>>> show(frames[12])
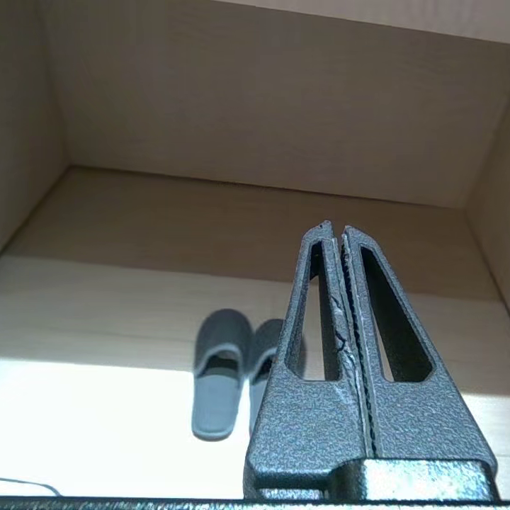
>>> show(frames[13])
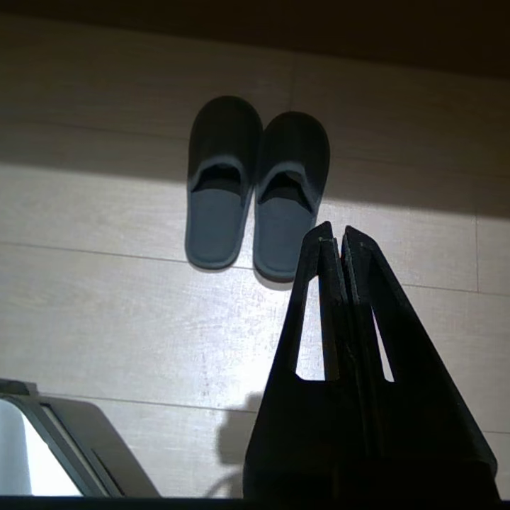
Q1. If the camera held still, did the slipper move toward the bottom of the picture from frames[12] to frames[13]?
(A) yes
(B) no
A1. B

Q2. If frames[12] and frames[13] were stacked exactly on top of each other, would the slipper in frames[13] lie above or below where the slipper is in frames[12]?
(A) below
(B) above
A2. B

